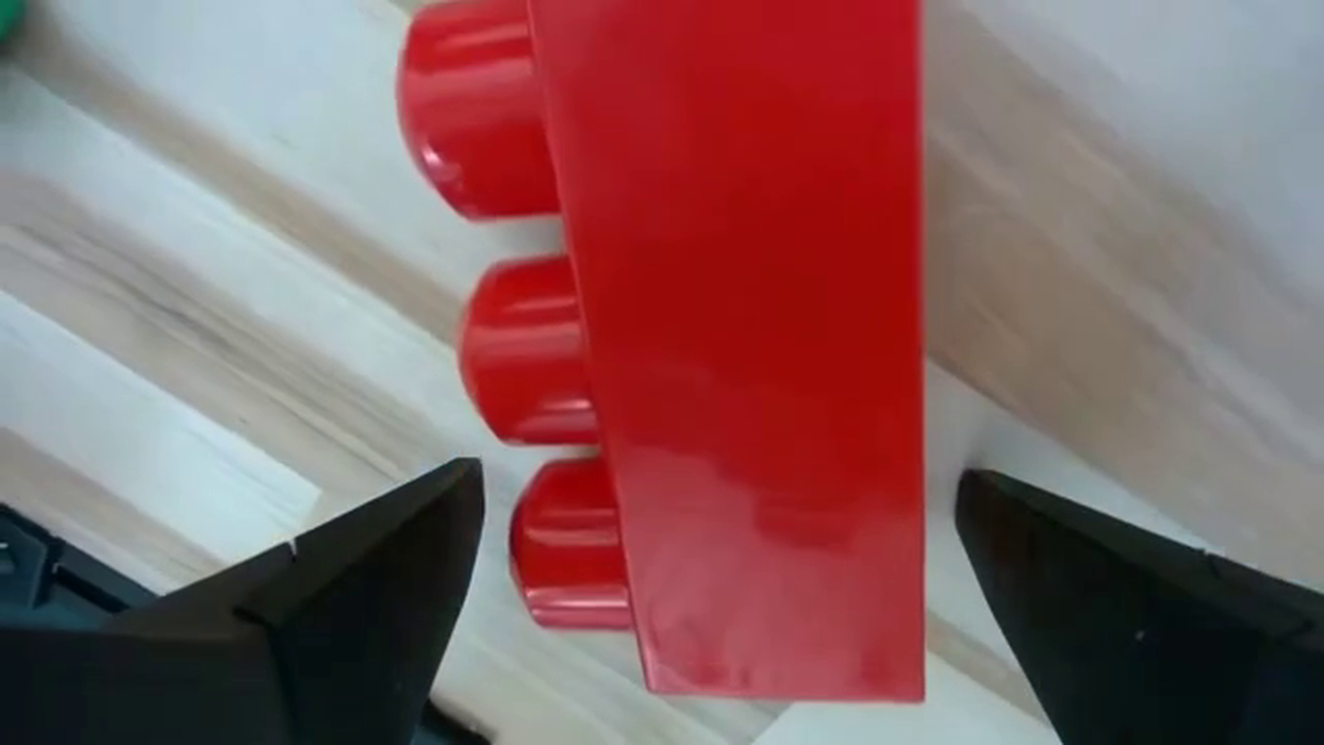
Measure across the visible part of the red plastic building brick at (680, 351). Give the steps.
True size ≈ 5.5 cm
Endpoints: (460, 351), (921, 351)
Size in the image = 921 − 460 = 461 px
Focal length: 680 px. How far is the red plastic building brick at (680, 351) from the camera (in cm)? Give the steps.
Distance from the camera = focal length × true size ÷ size in the image = 680 × 5.5 ÷ 461 = 8.1 cm
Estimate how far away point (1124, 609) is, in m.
0.074
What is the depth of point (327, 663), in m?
0.066
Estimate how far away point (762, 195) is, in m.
0.068
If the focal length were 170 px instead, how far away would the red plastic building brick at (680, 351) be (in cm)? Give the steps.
Distance from the camera = focal length × true size ÷ size in the image = 170 × 5.5 ÷ 461 = 2.0 cm
